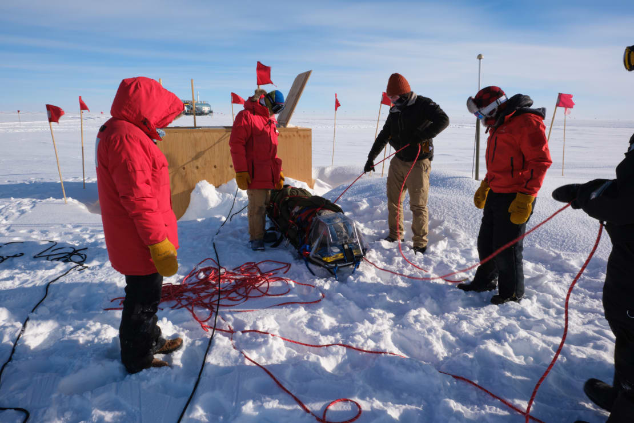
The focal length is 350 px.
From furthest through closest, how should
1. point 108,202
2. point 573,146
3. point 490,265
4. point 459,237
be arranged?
point 573,146 > point 459,237 > point 490,265 > point 108,202

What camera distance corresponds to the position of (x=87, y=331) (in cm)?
253

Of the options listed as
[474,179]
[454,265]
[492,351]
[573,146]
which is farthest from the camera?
[573,146]

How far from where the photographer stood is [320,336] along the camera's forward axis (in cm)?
258

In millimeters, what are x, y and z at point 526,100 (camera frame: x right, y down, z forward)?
(1602, -846, 2695)

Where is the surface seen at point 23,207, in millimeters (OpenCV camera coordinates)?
(-5079, -64, 6098)

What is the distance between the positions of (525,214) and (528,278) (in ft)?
3.64

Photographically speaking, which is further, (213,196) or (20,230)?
(213,196)

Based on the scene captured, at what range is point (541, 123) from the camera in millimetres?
2588

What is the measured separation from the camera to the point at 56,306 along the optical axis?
292 cm

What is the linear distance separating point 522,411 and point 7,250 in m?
5.26

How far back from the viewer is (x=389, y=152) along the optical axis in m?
15.0

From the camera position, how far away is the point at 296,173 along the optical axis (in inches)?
287

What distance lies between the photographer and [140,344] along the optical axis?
6.90 feet

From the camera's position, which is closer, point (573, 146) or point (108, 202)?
point (108, 202)

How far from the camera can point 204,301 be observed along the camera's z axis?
3.09 meters

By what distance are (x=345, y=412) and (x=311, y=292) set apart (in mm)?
1404

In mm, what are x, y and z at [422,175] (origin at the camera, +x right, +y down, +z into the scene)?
(1202, -407, 4016)

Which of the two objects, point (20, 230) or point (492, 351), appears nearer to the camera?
point (492, 351)

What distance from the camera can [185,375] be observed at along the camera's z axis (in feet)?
7.11

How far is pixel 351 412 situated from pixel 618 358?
4.38 feet

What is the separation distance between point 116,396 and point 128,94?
165cm

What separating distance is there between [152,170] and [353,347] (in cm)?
171
